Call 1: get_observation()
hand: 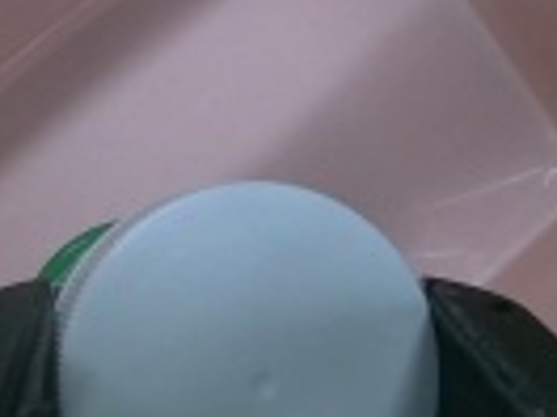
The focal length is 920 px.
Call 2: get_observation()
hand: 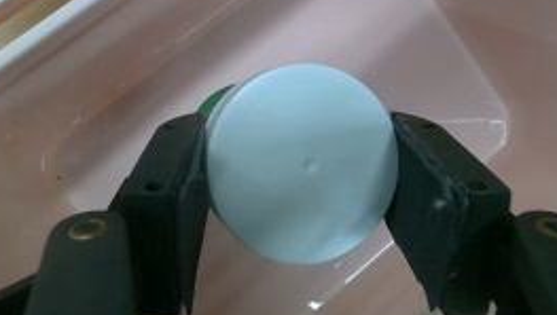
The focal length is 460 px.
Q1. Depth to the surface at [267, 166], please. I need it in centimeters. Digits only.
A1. 9.1

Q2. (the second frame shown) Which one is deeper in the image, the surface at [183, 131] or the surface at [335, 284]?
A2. surface at [335, 284]

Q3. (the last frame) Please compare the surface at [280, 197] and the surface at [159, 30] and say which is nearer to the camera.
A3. surface at [280, 197]

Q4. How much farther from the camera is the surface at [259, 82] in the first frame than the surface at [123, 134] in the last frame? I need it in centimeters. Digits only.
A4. 8.1

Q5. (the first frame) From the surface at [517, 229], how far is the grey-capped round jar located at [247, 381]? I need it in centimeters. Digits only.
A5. 23.9

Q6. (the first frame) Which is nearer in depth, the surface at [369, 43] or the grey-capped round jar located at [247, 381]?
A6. grey-capped round jar located at [247, 381]

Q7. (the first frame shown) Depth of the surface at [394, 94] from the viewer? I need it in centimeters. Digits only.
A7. 30.4

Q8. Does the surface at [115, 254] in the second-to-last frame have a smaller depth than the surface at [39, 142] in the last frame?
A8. yes

